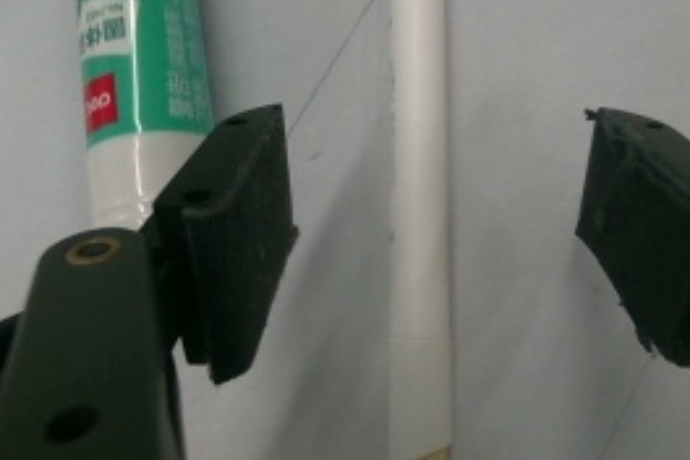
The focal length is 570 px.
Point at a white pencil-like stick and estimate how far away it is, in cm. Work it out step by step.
Location: (422, 380)
Edges: (393, 190), (448, 190)
Size in pixels = 448 − 393 = 55 px
True size ≈ 1.1 cm
Depth = focal length × true size ÷ size in pixels = 570 × 1.1 ÷ 55 = 11.4 cm
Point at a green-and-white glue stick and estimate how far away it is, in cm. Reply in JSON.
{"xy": [139, 32], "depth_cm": 11.2}
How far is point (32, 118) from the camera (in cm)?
13.7
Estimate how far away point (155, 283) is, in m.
0.071
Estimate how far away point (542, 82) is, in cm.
12.9
